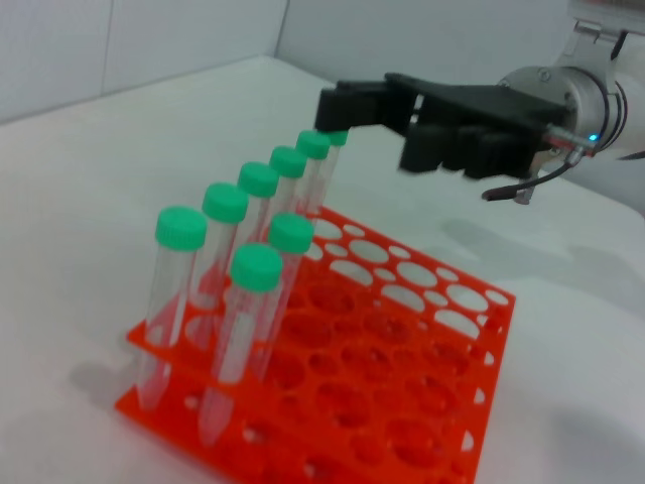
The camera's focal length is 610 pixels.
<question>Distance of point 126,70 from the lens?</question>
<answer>0.641 meters</answer>
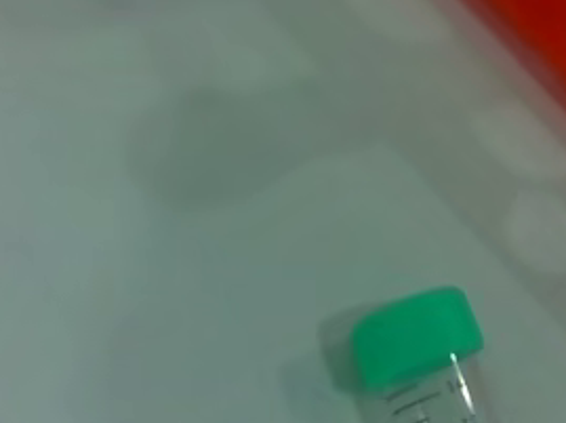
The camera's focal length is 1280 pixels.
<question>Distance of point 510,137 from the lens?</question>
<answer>0.234 meters</answer>
